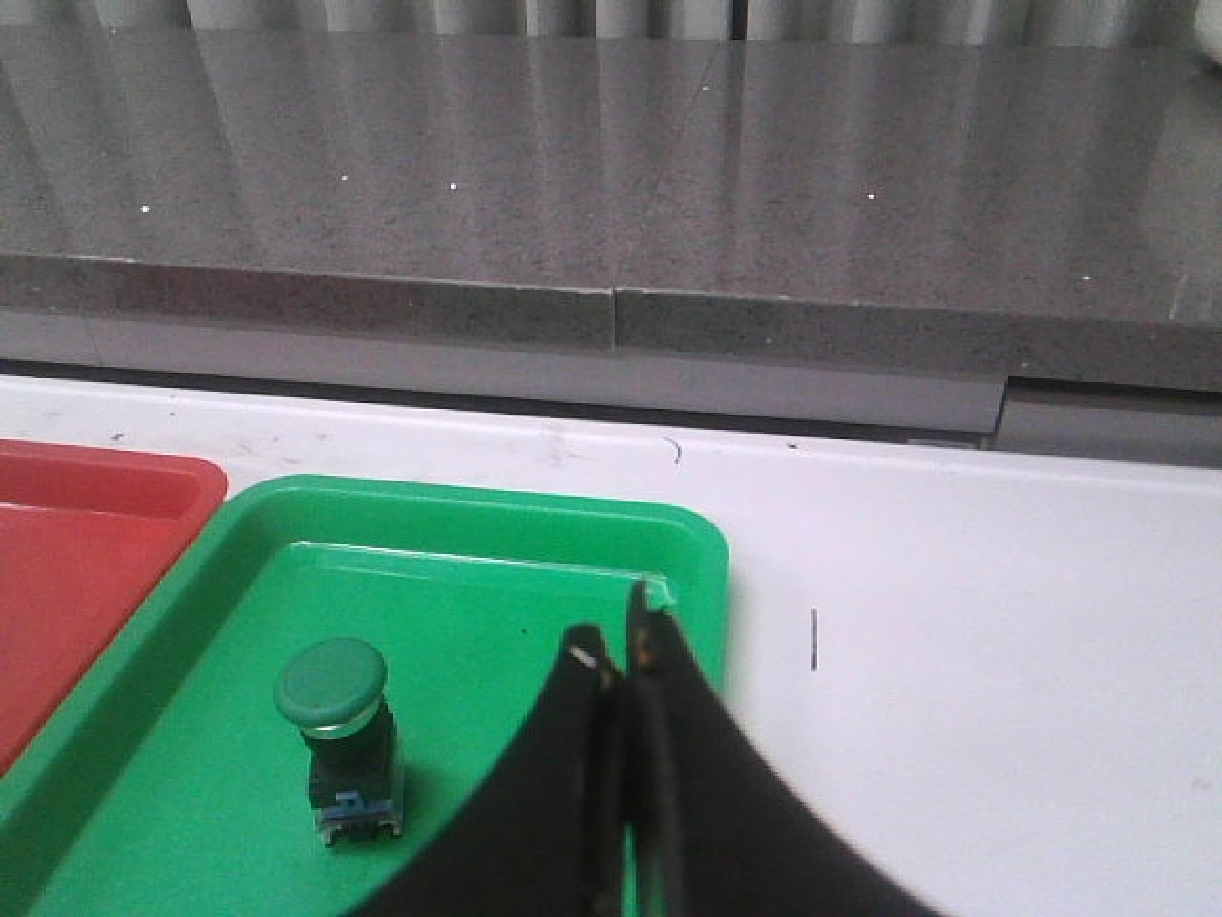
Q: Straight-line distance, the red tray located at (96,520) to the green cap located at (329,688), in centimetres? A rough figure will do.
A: 28
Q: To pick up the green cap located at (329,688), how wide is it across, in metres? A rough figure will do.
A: 0.04
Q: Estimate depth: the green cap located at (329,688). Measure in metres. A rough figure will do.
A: 0.32
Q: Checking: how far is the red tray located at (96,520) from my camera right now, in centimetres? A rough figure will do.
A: 52
